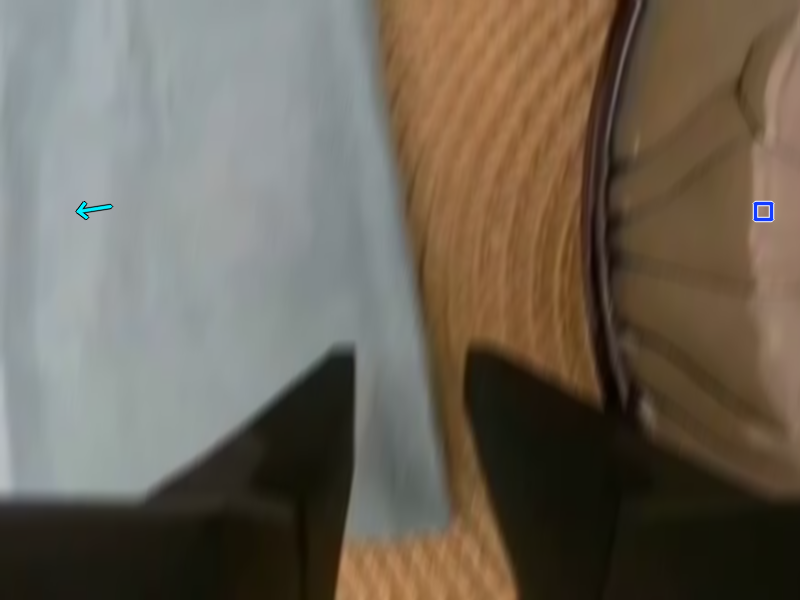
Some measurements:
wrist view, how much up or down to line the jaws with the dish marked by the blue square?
Shift 3.2 cm up to line up.
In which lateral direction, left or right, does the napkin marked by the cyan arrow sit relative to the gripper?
Left.
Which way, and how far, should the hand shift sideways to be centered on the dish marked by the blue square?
Close to 5.3 cm right.
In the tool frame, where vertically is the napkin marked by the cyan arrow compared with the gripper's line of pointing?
A correction of 1.4 cm up.
